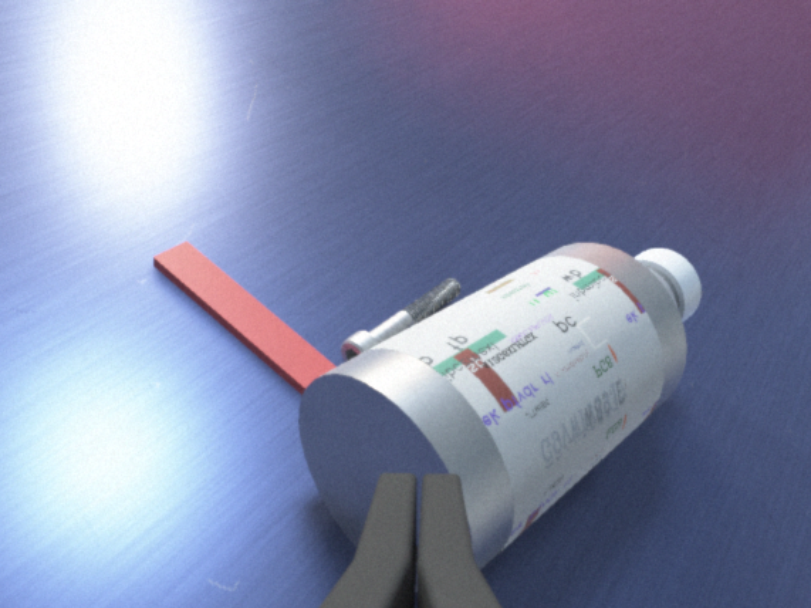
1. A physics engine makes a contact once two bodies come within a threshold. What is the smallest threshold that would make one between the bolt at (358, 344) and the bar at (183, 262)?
6 mm
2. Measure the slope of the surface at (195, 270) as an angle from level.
0°
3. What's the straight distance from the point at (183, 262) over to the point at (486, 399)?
133 mm
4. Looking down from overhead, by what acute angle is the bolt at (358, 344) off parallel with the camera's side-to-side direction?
49°
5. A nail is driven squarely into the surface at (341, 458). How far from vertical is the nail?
90°
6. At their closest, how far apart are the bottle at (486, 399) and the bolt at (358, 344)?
17 mm
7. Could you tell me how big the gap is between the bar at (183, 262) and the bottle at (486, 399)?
16 mm
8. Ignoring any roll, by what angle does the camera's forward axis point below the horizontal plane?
44°
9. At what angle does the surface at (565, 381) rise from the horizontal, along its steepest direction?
27°
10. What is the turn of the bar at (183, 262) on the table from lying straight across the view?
40°
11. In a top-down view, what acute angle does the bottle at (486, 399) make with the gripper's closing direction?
45°
